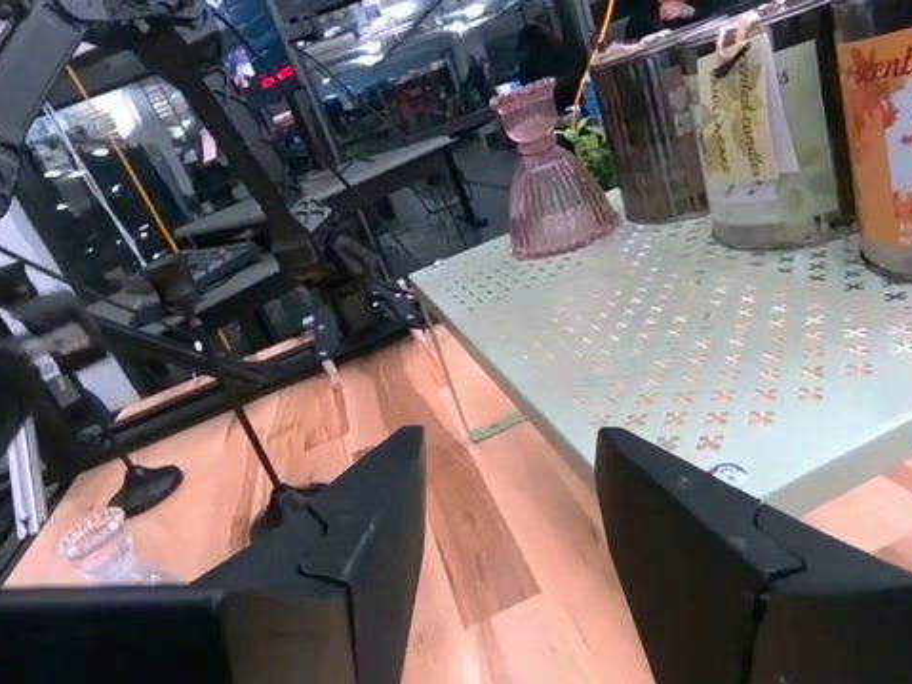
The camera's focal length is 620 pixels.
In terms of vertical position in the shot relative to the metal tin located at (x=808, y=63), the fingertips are further down.
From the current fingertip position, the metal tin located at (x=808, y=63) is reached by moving 11.4cm to the right, 7.4cm up and 14.9cm forward.
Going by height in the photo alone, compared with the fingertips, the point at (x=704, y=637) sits lower.
